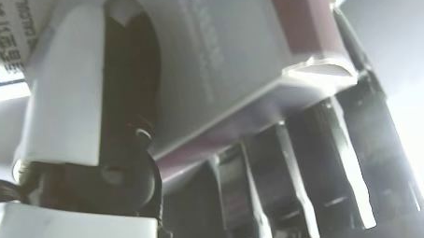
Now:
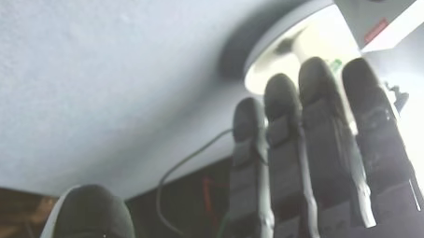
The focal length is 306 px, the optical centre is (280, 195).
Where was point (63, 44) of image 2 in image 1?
out of view
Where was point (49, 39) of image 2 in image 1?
out of view
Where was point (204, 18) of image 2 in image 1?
out of view
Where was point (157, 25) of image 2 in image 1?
out of view
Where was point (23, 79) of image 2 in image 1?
out of view
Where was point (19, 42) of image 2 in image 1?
out of view
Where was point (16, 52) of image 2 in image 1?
out of view
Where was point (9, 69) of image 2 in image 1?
out of view
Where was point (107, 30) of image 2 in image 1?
out of view
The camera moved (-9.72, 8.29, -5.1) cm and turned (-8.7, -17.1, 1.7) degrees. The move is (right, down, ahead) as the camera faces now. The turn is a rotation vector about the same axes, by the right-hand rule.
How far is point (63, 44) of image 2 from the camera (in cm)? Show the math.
Match in image 1: out of view, so can't triangulate
Depth ≈ 22.3 cm
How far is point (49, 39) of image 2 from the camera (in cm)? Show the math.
Match in image 1: out of view, so can't triangulate
Depth ≈ 21.2 cm
